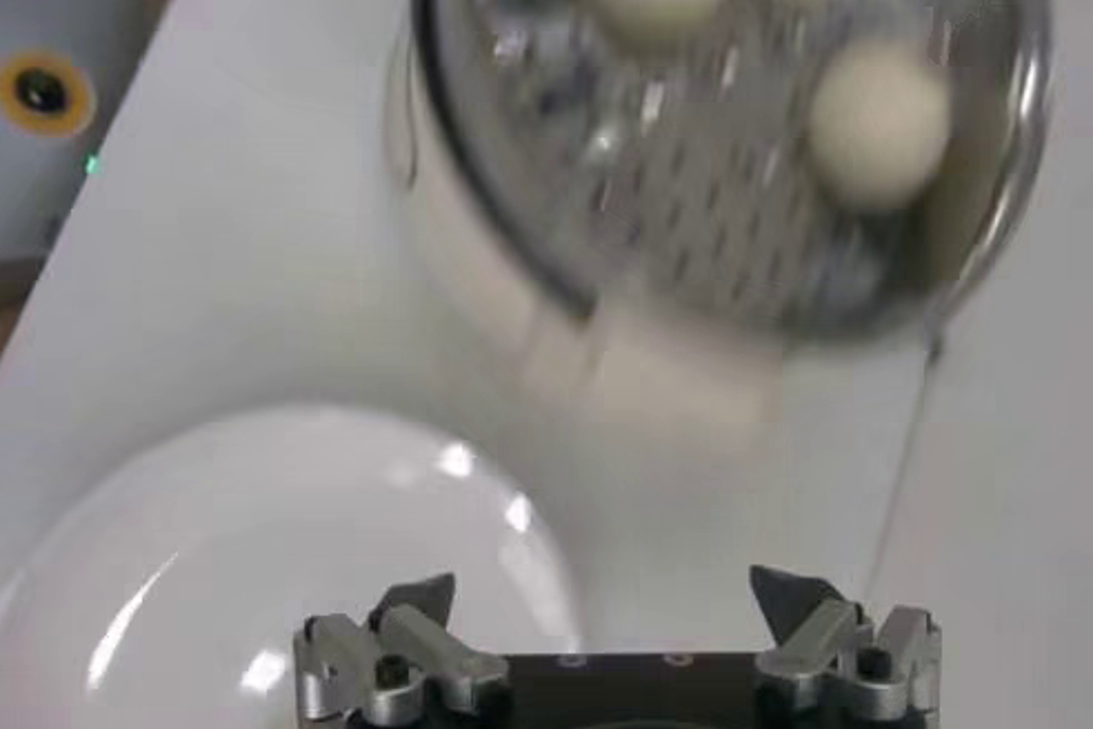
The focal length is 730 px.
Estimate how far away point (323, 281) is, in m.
0.424
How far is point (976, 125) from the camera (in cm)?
36.4
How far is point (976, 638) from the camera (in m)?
0.522
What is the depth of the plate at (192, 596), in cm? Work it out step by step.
Actual size ≈ 29.3 cm
Edge pixels: (9, 610), (576, 610)
Size in the image = 576 - 9 = 567 px
Distance = focal length · actual size / size in the image = 730 · 29.3 / 567 = 37.7 cm
